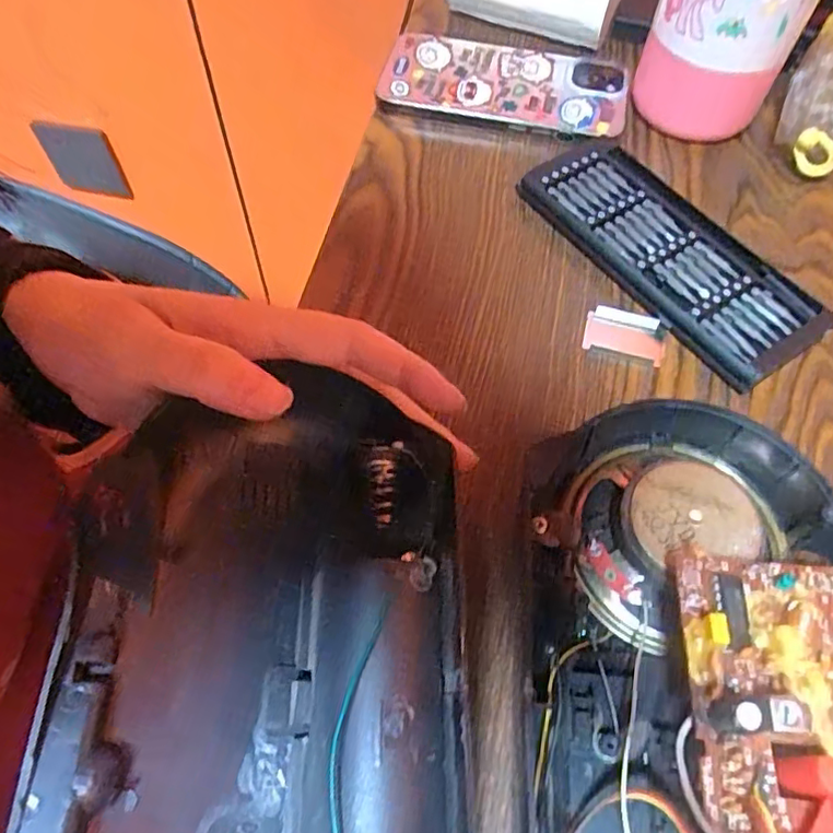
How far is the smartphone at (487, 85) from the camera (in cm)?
37.3
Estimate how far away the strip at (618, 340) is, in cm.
28.2
